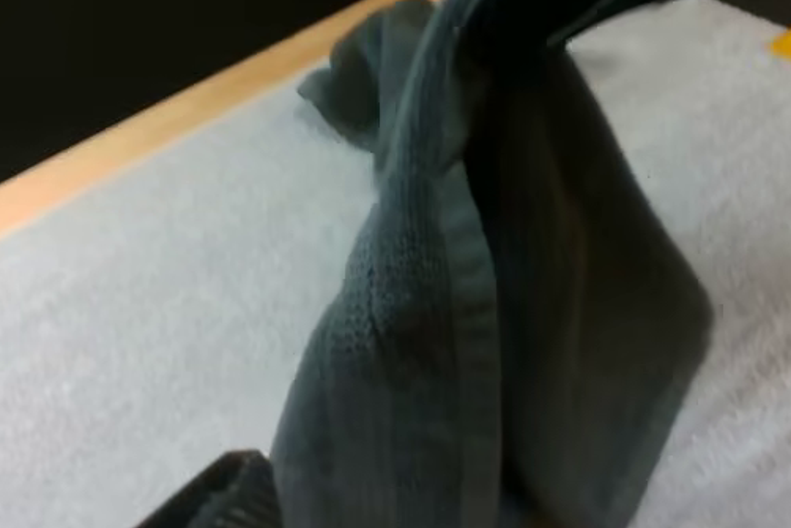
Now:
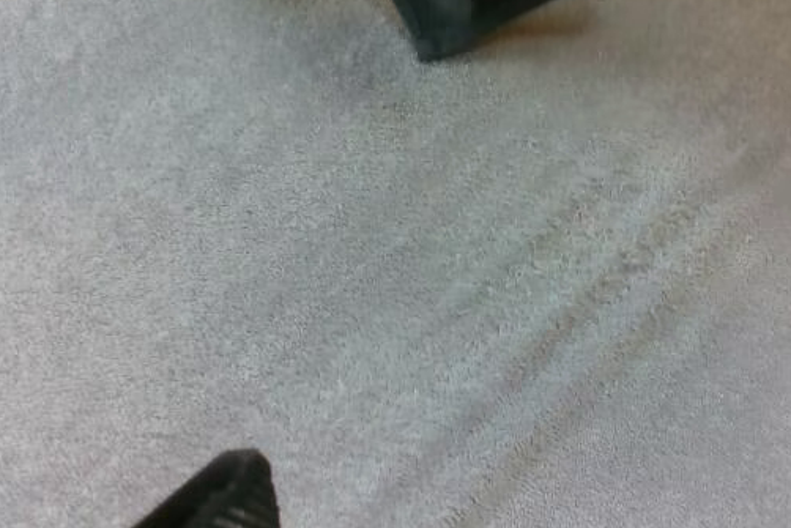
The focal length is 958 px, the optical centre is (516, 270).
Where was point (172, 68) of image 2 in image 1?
hidden
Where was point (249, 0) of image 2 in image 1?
hidden
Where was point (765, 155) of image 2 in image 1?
out of view
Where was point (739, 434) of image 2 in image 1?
out of view
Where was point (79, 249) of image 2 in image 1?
hidden
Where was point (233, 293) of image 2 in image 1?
hidden
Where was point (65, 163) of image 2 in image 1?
hidden
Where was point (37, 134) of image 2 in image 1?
hidden
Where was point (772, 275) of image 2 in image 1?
out of view
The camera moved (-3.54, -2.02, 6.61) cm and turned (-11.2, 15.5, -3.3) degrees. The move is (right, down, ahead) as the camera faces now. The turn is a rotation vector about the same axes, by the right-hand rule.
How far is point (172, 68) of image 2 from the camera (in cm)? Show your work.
Match in image 1: hidden, so can't triangulate
Depth ≈ 48.0 cm
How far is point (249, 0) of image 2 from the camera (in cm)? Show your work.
Match in image 1: hidden, so can't triangulate
Depth ≈ 51.5 cm
